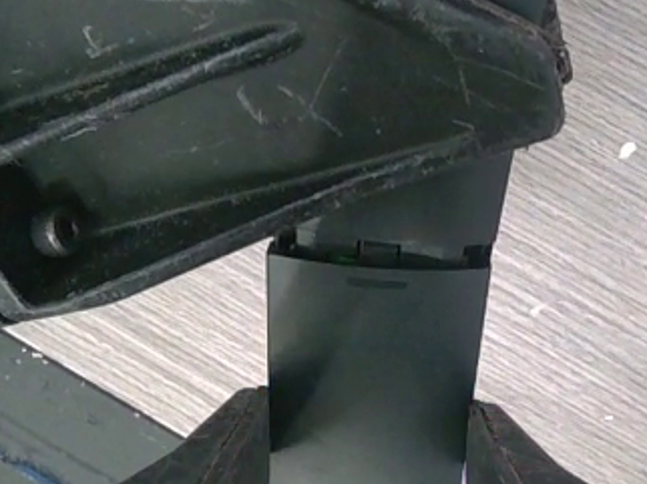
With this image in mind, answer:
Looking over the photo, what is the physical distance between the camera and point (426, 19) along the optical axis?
0.099 m

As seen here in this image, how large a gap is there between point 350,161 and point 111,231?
0.037 metres

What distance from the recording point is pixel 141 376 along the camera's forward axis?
1.064ft

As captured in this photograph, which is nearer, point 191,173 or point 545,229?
point 191,173

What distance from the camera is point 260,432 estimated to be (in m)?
0.124

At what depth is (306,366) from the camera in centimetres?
13.9

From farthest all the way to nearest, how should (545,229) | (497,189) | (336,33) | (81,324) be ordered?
(81,324) > (545,229) > (497,189) > (336,33)

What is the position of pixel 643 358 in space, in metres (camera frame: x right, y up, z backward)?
(0.111, -0.040, -0.263)

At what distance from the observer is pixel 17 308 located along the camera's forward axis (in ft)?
0.368

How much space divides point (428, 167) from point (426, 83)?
0.012 meters

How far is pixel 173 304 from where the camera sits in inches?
12.18

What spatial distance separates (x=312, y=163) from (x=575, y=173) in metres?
0.164

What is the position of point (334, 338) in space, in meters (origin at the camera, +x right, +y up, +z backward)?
(0.002, -0.017, -0.136)

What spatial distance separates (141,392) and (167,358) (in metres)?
0.022

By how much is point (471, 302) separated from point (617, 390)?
0.529 feet

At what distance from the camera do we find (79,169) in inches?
4.57

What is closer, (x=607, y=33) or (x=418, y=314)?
(x=418, y=314)

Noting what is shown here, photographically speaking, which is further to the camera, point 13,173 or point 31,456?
point 31,456

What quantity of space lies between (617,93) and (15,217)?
19.0 cm

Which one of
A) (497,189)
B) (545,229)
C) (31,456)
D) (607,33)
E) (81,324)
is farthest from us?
(31,456)

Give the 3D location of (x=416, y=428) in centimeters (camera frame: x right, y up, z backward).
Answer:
(1.7, -3.4, -14.2)

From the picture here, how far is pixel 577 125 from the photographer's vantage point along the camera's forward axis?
0.248 metres

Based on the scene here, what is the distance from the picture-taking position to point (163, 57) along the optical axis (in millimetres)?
105
